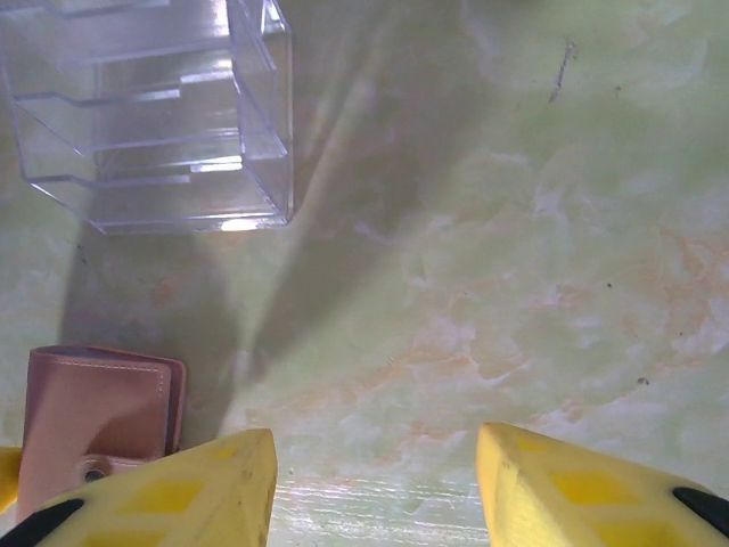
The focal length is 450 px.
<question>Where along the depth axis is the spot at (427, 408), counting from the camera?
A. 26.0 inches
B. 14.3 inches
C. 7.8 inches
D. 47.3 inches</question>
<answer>C. 7.8 inches</answer>
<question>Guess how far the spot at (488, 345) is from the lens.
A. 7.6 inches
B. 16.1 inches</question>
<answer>A. 7.6 inches</answer>
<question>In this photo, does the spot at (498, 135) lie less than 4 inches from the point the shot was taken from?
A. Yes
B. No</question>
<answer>B. No</answer>
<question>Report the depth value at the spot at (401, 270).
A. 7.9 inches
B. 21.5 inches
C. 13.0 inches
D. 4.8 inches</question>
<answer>A. 7.9 inches</answer>
